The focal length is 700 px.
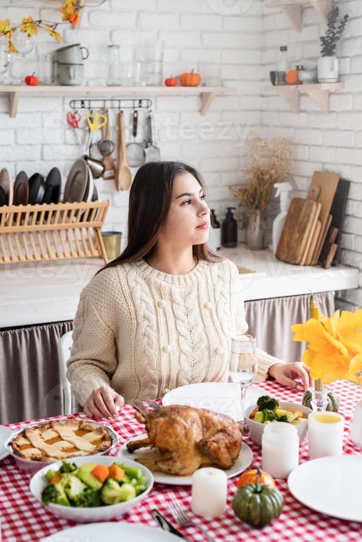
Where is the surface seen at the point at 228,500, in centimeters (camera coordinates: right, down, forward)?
(8, 39, 120)

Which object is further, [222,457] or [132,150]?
[132,150]

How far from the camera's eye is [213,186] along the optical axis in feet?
11.9

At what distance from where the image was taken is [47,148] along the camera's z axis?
10.5ft

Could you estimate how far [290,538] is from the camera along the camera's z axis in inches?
42.6

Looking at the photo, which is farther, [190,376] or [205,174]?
[205,174]

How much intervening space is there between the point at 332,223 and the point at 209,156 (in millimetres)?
772

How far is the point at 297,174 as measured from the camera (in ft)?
11.3

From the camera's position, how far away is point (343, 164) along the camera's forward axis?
3.13m

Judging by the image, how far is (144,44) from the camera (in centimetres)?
332

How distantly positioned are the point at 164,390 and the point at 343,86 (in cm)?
178

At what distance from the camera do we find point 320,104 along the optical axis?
3131mm

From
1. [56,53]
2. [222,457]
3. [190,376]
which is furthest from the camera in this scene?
[56,53]

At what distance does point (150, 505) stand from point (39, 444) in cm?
28

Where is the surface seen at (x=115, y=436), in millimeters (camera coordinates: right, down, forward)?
(-130, 332, 1399)

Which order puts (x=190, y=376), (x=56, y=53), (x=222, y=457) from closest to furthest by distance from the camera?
(x=222, y=457) → (x=190, y=376) → (x=56, y=53)

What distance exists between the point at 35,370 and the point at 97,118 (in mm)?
1261

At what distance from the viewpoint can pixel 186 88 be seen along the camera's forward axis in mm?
3319

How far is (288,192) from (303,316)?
69 cm

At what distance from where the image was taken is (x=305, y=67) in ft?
10.8

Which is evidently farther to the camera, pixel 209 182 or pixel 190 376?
pixel 209 182

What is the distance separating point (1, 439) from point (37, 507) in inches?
11.3

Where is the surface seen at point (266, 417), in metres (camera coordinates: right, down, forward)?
(0.17, 0.30, 1.43)
